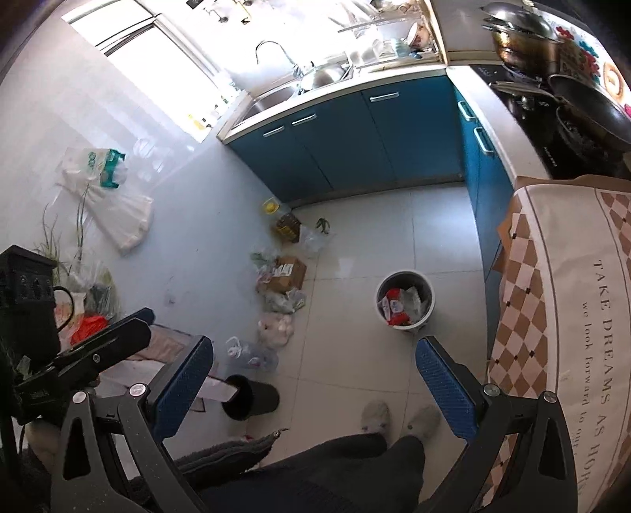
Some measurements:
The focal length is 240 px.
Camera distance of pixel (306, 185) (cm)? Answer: 152.0 centimetres
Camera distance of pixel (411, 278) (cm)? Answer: 98.3 centimetres
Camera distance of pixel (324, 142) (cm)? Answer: 116.7 centimetres
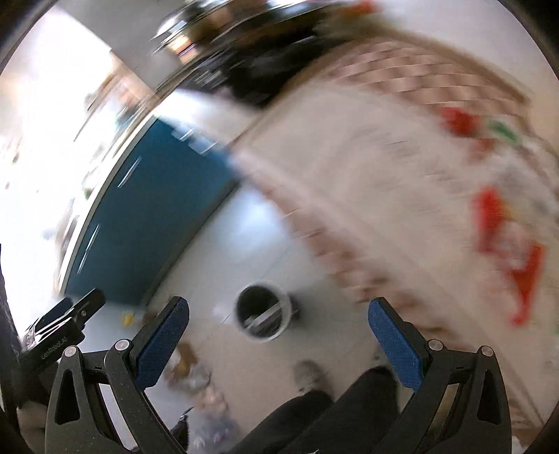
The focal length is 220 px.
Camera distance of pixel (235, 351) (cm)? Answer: 108.3 centimetres
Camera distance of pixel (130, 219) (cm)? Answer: 97.1 centimetres
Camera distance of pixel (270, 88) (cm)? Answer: 46.7 centimetres
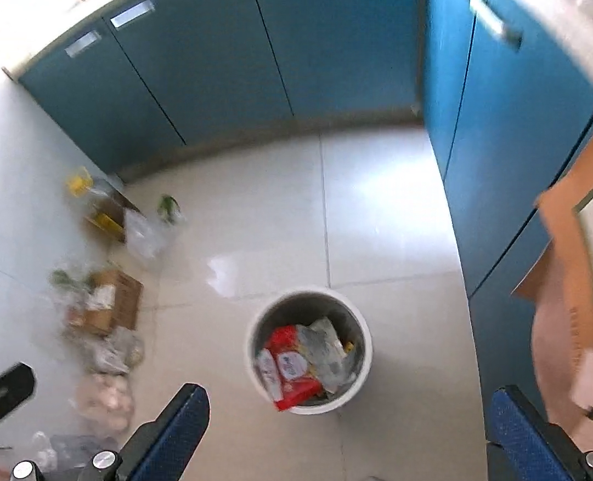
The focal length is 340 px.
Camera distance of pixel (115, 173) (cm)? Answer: 128.7 centimetres
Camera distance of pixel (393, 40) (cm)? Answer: 80.0 centimetres
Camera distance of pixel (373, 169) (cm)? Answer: 107.3 centimetres
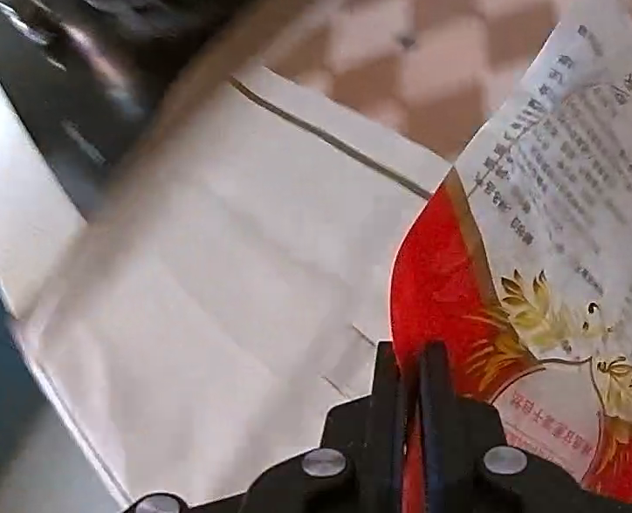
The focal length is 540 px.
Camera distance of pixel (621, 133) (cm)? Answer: 13.1 centimetres
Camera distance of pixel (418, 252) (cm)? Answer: 12.1 centimetres
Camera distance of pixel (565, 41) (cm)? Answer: 12.2 centimetres
